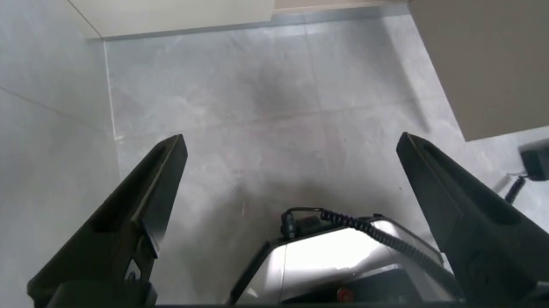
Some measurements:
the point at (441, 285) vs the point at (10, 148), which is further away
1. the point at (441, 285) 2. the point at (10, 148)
1
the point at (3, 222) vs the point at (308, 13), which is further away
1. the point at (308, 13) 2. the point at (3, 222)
1
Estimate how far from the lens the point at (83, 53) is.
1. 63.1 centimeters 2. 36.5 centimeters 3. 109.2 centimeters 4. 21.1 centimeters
1
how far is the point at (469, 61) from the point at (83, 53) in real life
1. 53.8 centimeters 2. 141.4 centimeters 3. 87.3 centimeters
3
